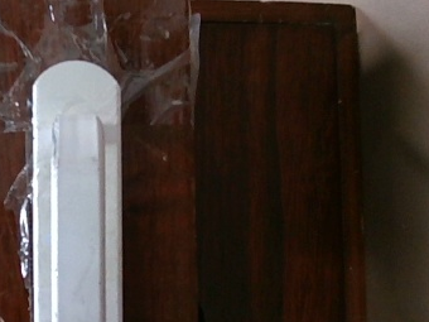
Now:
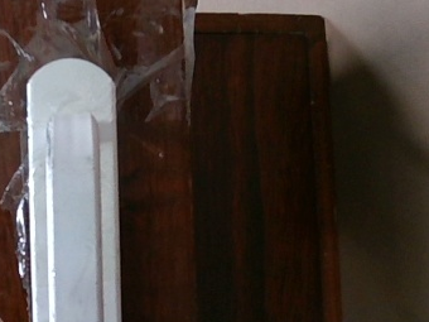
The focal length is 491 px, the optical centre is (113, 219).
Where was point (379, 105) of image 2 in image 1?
[418, 105]
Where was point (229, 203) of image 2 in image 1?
[245, 211]
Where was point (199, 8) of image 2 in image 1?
out of view
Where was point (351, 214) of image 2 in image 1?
[381, 225]
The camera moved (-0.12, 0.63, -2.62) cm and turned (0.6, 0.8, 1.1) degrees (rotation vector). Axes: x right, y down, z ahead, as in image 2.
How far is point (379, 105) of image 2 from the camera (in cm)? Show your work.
Same point in image 1: (418, 105)
Lens distortion: small
Without the rotation = (418, 105) rotated by (-0.6, -0.8, -1.1) degrees = (406, 106)
Parallax in x = 406 - 379 = 27 px
Pixels from centre = 406 - 113 = 293 px
Depth = (focal length · move right - pixels from centre · move ahead) / parallax = (491 · (-0.12) - 293 · (-2.62)) / 27 = (-58.92 - (-767.66)) / 27 = 708.74 / 27 = 26.2 cm
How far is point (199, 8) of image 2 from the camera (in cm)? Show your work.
Same point in image 1: out of view, so can't triangulate
Depth by eye ≈ 53.6 cm
